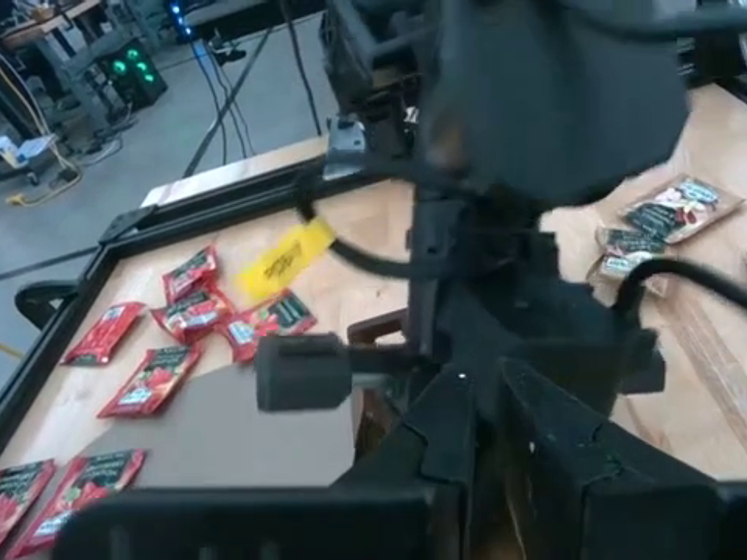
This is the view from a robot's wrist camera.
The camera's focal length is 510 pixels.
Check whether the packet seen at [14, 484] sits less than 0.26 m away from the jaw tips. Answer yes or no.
No
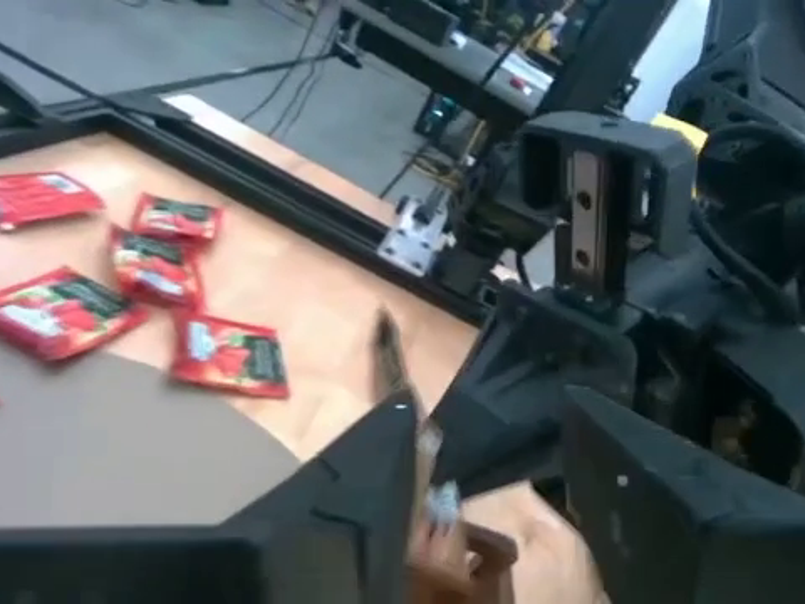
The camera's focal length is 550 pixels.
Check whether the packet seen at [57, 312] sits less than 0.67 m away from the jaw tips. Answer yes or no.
Yes
